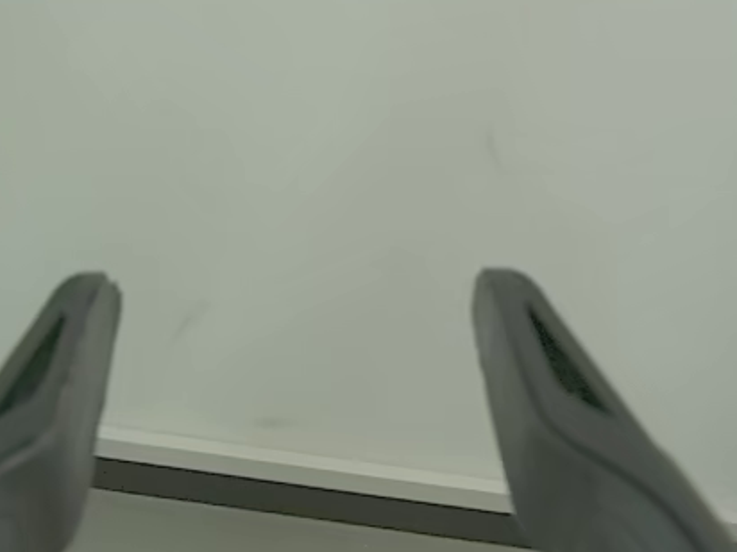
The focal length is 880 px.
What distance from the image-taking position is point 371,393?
70.7 centimetres

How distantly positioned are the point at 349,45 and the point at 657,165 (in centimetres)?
22.3

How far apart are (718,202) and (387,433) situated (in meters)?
0.30

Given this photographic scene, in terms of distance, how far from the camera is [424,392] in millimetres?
709

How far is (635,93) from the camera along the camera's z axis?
1.893 feet

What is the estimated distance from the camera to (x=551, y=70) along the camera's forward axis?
22.23 inches

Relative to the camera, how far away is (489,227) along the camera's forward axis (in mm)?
627

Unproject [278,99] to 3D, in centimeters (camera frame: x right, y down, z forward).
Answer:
(-6.0, -11.6, 56.3)

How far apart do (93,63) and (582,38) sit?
31.1 cm

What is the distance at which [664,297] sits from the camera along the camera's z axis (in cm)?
66.8

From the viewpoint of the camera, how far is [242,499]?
0.75m

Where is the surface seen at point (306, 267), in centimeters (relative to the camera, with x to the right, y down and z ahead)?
(-4.7, -0.7, 63.7)

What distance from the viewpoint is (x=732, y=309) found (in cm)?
67.7

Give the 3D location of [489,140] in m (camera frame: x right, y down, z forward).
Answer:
(0.078, -0.091, 0.589)

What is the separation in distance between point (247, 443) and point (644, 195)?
1.190 feet

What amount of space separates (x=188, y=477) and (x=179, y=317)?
0.16m

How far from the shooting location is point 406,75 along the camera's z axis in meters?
0.56
